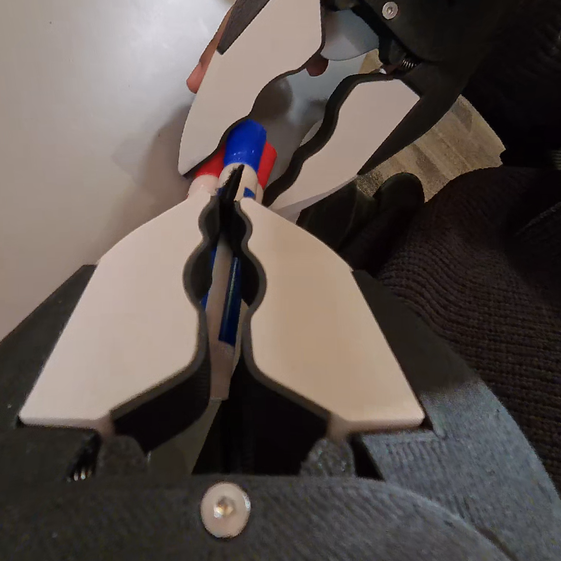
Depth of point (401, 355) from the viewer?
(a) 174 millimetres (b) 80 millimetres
(b) 80 millimetres

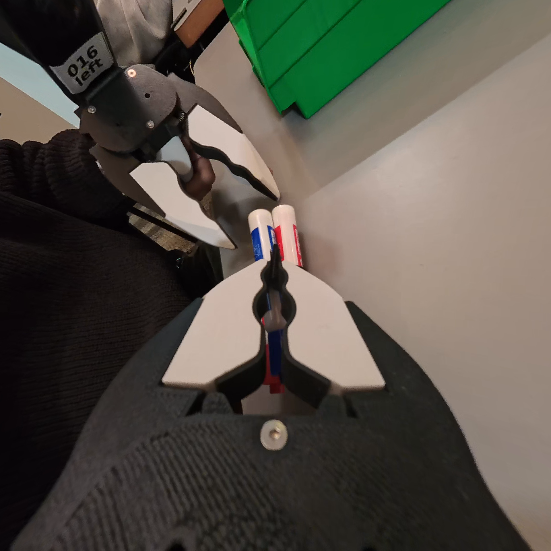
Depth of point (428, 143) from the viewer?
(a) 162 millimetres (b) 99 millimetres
(a) 162 millimetres

